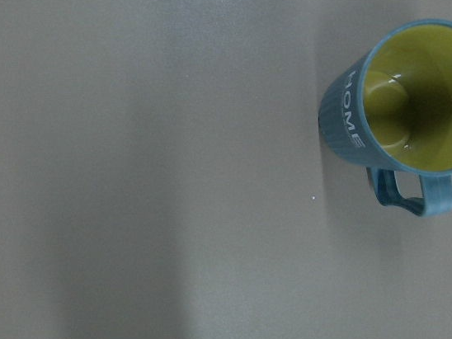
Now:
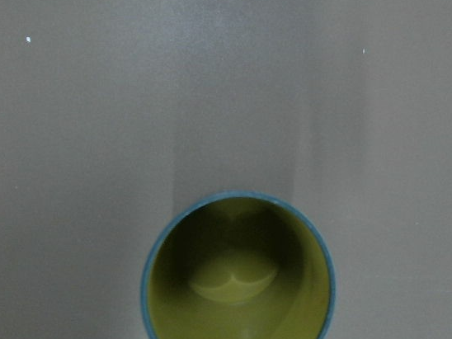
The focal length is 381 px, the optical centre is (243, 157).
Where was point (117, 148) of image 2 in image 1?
[267, 38]
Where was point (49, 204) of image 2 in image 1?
[215, 88]
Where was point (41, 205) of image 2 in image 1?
[209, 89]
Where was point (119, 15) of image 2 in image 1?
out of view
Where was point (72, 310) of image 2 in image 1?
[241, 175]
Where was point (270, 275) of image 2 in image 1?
[404, 138]
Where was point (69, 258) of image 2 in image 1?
[235, 132]
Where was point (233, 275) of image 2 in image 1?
hidden
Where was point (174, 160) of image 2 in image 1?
[315, 46]
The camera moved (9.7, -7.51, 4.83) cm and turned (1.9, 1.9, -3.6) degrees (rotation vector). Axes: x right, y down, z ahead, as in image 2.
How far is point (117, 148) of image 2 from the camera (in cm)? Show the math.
Same point in image 1: (267, 38)
Lens distortion: small
Corrected for the turn = (267, 38) rotated by (-1.9, -1.9, 3.6) degrees = (261, 53)
Disparity in x = 261 - 117 = 144 px
Pixels from centre = 261 - 243 = 18 px
Depth = (focal length * move right - pixels from centre * move ahead) / disparity = (381 * 9.7 - 18 * 4.83) / 144 = (3695.7 - 86.94) / 144 = 3608.76 / 144 = 25.1 cm
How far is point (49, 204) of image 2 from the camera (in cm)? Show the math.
Same point in image 1: (215, 88)
Lens distortion: small
Corrected for the turn = (215, 88) rotated by (-1.9, -1.9, 3.6) degrees = (206, 99)
Disparity in x = 206 - 49 = 157 px
Pixels from centre = 206 - 243 = -37 px
Depth = (focal length * move right - pixels from centre * move ahead) / disparity = (381 * 9.7 - (-37) * 4.83) / 157 = (3695.7 - (-178.71)) / 157 = 3874.41 / 157 = 24.7 cm
